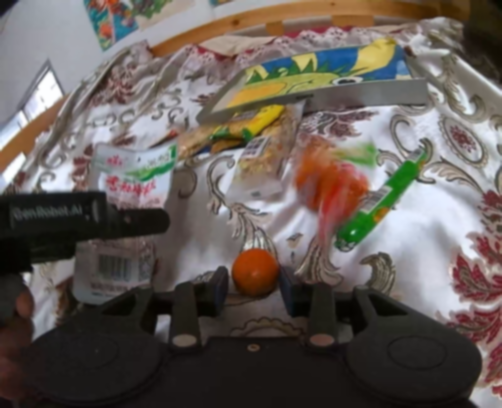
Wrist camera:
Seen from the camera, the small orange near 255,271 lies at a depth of 12.8 centimetres.
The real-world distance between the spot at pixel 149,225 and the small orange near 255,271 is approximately 6.8 centimetres.
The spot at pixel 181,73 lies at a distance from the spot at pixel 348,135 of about 52.8 centimetres.
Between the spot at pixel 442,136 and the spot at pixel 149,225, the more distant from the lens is the spot at pixel 442,136.
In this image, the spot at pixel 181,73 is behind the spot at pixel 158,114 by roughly 10.9 centimetres.
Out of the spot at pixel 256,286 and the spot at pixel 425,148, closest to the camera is the spot at pixel 256,286.
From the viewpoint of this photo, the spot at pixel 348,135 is 21.8 centimetres away.
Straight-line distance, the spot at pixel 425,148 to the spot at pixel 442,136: 3.4 centimetres.
